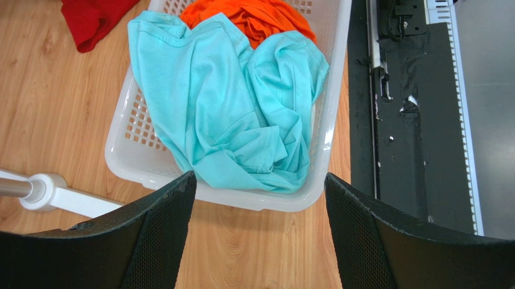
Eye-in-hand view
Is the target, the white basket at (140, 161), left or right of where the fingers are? Left, I think.
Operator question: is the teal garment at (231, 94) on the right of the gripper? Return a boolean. false
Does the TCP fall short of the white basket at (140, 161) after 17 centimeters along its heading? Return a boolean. false
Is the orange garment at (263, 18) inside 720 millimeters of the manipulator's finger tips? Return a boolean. true
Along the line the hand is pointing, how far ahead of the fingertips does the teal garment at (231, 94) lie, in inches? About 6.5 inches.
